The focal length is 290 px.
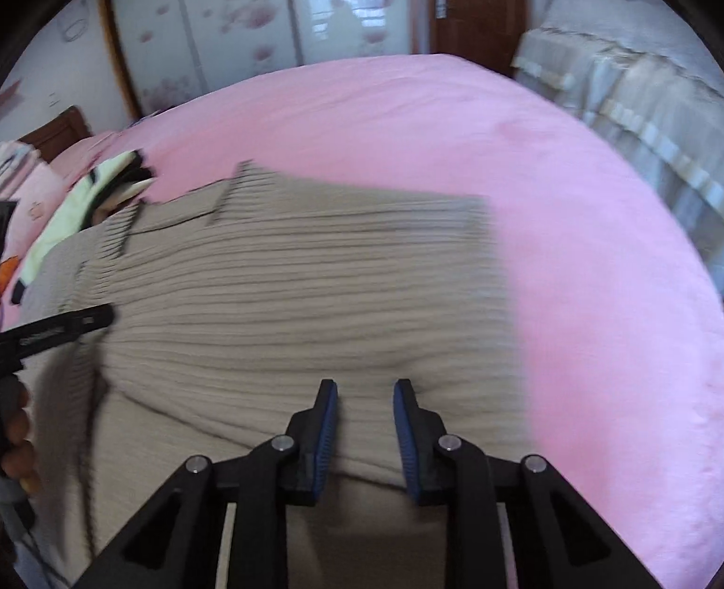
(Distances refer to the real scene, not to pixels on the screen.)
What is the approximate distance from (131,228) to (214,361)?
0.805 feet

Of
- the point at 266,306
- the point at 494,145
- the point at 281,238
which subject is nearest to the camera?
the point at 266,306

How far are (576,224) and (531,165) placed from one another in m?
0.10

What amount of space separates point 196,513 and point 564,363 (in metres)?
0.17

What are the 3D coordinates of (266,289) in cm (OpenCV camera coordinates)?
(-5.7, -0.3, 16.5)

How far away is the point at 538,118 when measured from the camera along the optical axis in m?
0.34

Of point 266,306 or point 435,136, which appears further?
point 435,136

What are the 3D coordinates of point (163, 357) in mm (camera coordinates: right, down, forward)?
(-124, 37, 145)

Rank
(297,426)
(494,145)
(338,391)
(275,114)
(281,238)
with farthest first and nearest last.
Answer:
1. (275,114)
2. (494,145)
3. (281,238)
4. (338,391)
5. (297,426)

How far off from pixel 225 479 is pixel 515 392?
11.5cm

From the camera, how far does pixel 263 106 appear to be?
501 millimetres

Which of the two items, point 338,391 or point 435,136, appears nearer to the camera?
point 338,391

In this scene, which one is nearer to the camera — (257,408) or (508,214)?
(257,408)

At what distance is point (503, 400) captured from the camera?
0.11 meters

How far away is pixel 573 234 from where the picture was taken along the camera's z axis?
0.583ft

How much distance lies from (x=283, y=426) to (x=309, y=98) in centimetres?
60.2

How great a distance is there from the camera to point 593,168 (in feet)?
0.79

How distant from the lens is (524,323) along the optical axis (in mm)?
140

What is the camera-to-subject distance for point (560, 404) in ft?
0.36

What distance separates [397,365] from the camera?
0.414 ft

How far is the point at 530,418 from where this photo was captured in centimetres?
11.0

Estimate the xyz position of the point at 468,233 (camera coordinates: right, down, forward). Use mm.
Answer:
(68, -40, 172)

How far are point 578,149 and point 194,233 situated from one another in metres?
0.46
